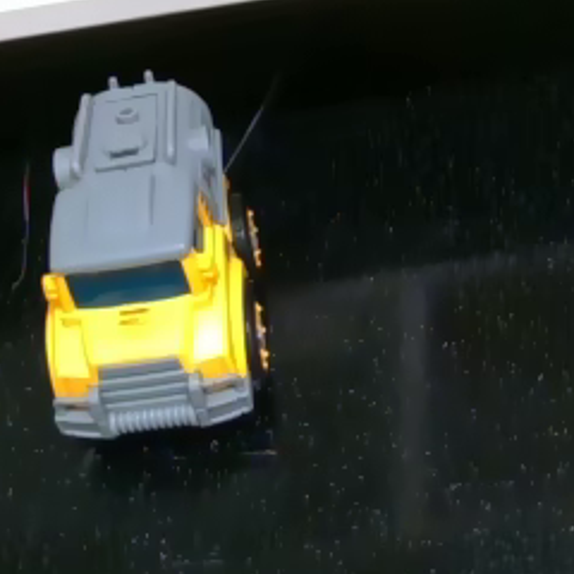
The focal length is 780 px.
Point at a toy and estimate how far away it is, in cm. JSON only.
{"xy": [154, 319], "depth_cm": 21.3}
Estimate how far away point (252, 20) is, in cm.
43.0
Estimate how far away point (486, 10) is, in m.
0.413
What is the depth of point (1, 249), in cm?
31.3
